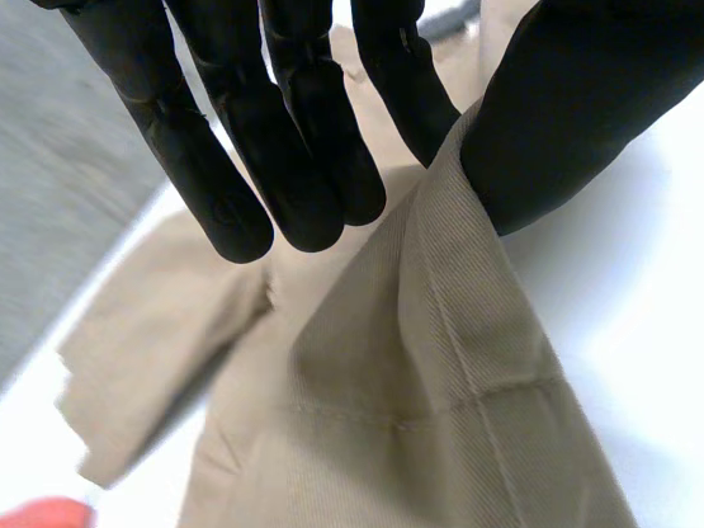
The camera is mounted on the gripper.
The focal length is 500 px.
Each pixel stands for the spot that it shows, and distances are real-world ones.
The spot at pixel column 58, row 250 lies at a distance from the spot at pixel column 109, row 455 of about 349 millimeters.
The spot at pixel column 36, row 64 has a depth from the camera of 581 millimeters.
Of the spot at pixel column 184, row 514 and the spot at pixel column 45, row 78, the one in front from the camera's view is the spot at pixel column 184, row 514.
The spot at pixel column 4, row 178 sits 568 millimeters from the camera.
